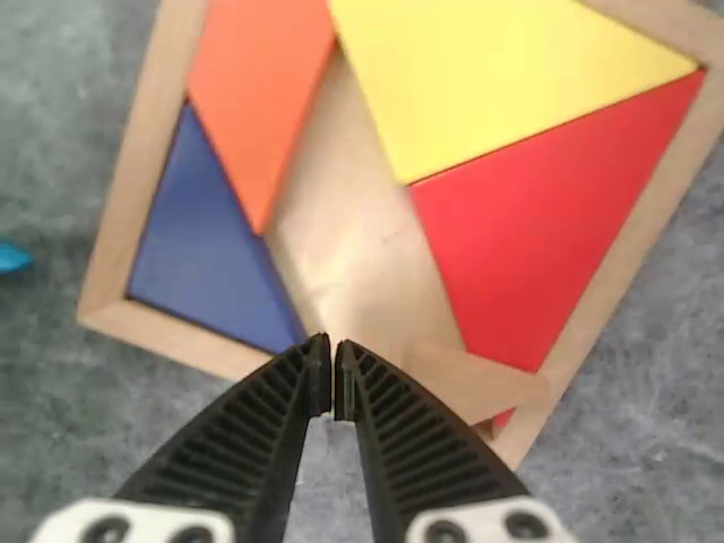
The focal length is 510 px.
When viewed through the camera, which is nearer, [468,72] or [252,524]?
[252,524]

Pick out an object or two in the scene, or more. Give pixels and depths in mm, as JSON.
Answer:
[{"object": "dark blue triangle", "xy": [205, 260], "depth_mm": 123}, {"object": "wooden tray", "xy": [128, 170], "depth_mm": 117}, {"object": "red triangle", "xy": [543, 226], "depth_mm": 121}, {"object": "yellow triangle", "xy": [487, 79], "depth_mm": 112}]

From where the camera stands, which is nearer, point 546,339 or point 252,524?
point 252,524

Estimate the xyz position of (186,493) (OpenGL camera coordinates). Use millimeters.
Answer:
(-29, -35, -80)

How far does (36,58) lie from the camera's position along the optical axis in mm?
119

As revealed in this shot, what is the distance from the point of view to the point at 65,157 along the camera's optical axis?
0.412 feet

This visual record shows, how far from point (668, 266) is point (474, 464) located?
8.3 centimetres

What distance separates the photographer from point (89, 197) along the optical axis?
12.8cm

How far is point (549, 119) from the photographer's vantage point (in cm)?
11.4

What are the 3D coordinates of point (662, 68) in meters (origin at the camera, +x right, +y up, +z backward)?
(0.063, 0.044, -0.112)

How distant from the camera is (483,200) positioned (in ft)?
0.391

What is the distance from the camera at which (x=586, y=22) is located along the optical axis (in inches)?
4.30

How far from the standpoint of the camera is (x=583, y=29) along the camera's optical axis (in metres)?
0.110

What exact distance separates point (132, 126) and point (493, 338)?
0.324ft

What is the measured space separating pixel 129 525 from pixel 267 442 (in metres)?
0.026

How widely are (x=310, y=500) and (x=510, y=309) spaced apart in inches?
3.33

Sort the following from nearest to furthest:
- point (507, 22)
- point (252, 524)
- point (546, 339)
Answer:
point (252, 524)
point (507, 22)
point (546, 339)

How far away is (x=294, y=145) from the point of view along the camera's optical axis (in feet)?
0.387
